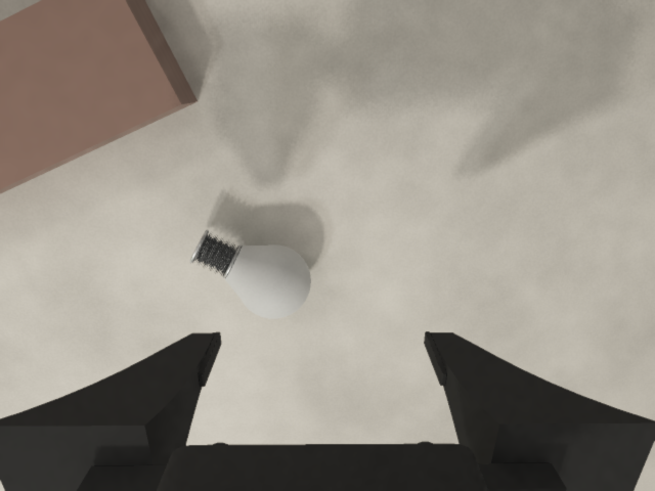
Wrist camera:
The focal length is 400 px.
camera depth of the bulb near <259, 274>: 5.5 inches
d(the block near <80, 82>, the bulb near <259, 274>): 3.1 inches
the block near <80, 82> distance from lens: 4.5 inches
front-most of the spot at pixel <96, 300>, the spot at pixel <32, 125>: the spot at pixel <32, 125>
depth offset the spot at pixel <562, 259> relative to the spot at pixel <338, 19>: 1.6 inches
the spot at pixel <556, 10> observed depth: 5.4 inches
